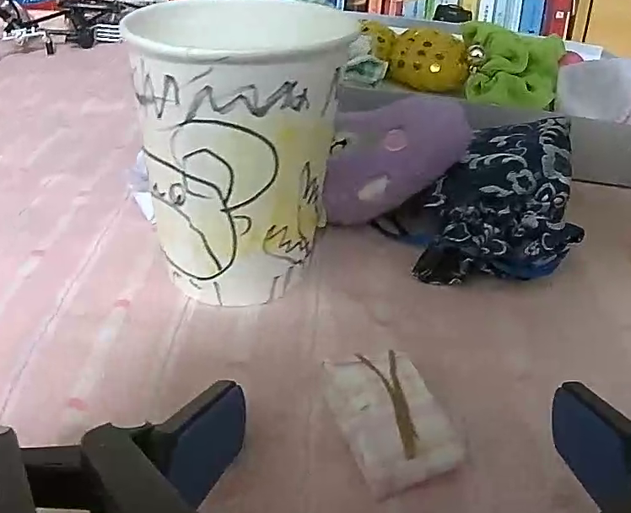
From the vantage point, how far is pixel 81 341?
0.620 ft

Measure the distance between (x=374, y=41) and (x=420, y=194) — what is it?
0.649 feet

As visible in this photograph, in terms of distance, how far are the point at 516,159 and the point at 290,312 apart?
0.11m

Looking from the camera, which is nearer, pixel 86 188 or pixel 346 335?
pixel 346 335

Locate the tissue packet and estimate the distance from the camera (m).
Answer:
[394,434], 0.163 m

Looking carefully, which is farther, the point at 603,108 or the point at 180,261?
the point at 603,108

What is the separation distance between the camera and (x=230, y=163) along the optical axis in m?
0.18

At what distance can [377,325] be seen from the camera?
0.671ft

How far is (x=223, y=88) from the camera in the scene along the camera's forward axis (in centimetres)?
16.2

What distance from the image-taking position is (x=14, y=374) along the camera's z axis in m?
0.17

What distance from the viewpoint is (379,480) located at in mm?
152

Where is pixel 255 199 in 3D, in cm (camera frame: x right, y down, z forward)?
(-1.8, -1.7, 18.7)

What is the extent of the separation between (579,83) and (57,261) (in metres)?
0.31

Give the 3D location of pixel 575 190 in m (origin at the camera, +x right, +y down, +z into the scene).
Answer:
(0.130, -0.033, 0.296)

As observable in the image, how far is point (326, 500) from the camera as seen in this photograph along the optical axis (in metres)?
0.15

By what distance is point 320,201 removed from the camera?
21.2 cm

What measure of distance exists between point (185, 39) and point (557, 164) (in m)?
0.15
